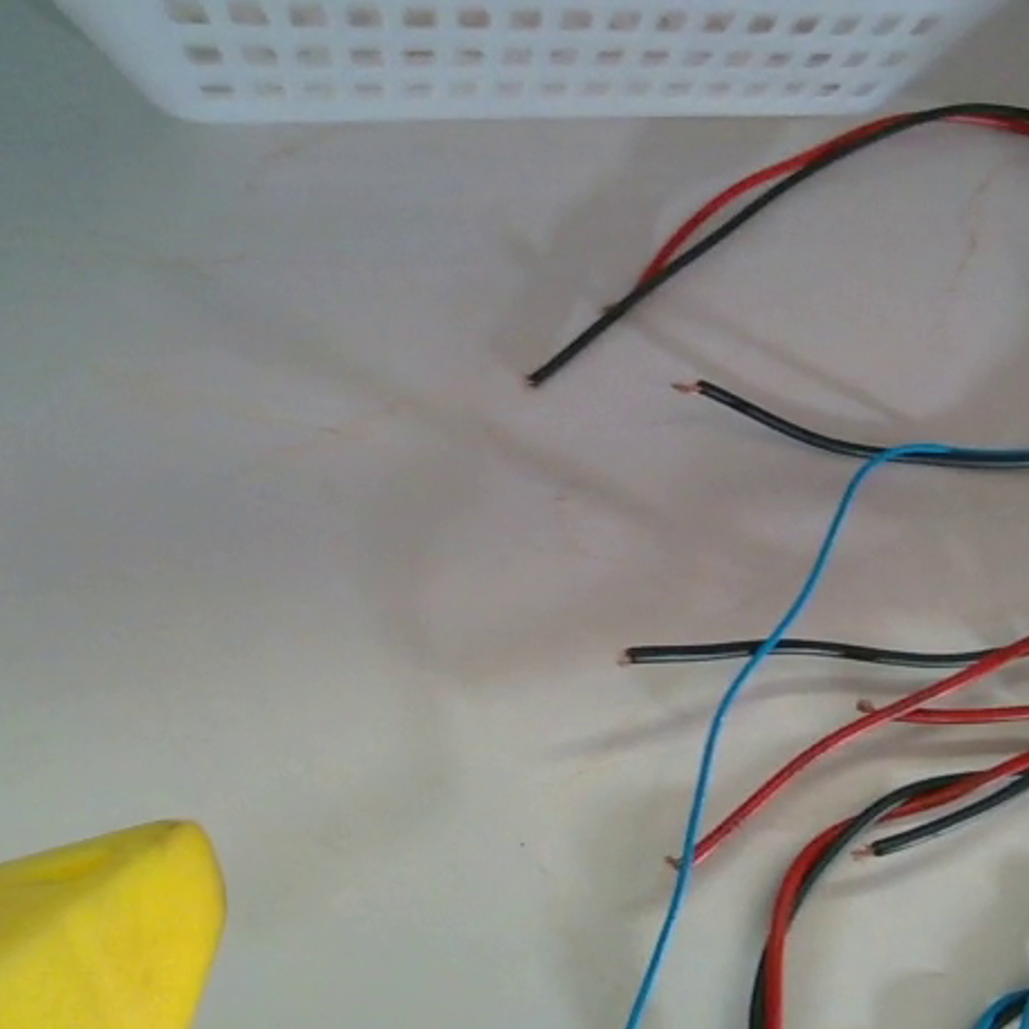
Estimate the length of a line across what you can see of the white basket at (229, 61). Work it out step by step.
Physical size ≈ 18.5 cm
Edges: (113, 60), (931, 60)
Size in the image = 931 − 113 = 818 px
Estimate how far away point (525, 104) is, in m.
0.21
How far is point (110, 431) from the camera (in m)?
0.18
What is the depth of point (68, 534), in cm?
17.4
